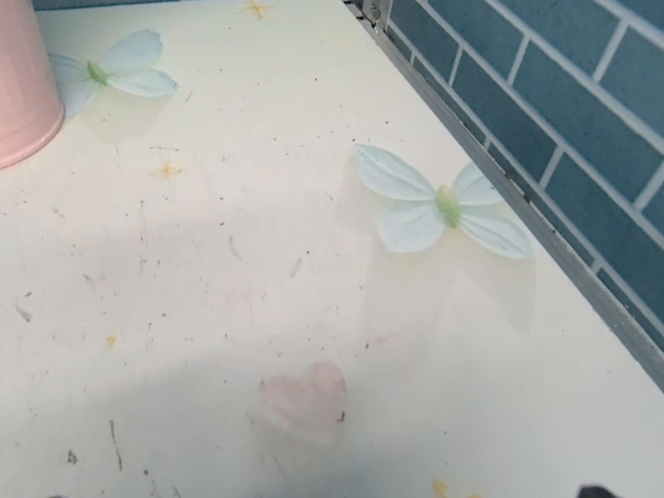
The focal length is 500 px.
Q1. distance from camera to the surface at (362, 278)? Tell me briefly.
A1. That's 25.7 cm.

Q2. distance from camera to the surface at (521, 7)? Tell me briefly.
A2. That's 35.0 cm.

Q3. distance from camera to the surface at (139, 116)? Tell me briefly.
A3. That's 31.2 cm.

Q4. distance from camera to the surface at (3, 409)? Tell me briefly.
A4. That's 19.4 cm.

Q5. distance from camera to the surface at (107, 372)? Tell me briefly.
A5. That's 20.8 cm.

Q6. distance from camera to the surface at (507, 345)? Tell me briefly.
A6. That's 24.5 cm.

